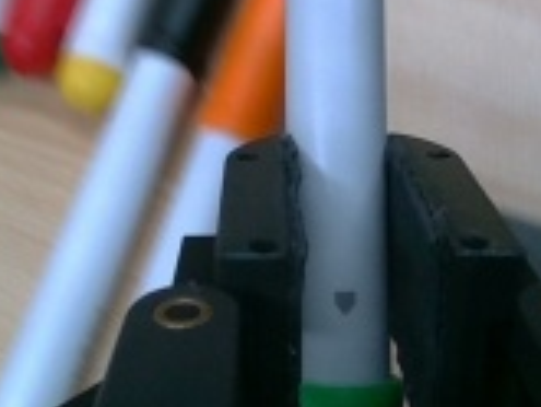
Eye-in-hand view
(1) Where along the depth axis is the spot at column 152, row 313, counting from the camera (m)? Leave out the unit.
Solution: 0.073
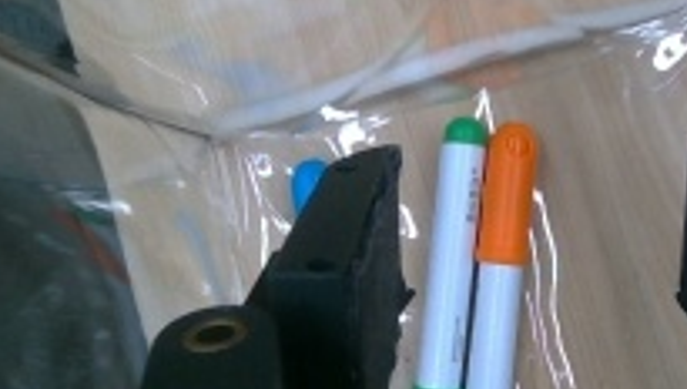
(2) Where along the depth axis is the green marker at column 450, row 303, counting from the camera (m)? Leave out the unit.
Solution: 0.235
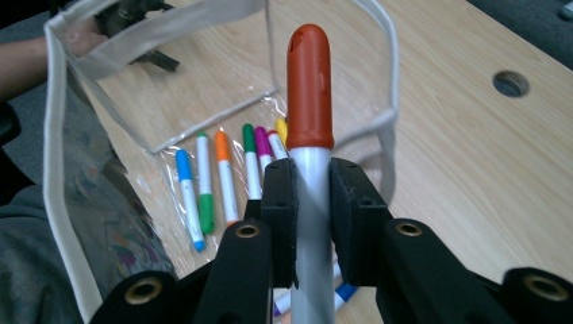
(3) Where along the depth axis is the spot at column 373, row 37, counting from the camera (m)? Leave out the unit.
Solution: 0.472
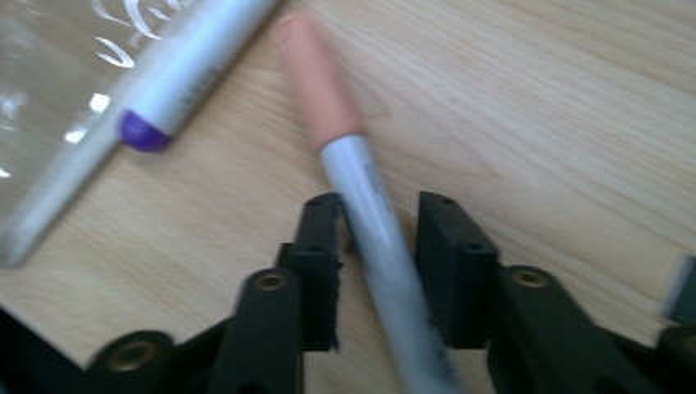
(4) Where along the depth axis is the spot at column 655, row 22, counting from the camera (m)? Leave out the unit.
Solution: 0.121
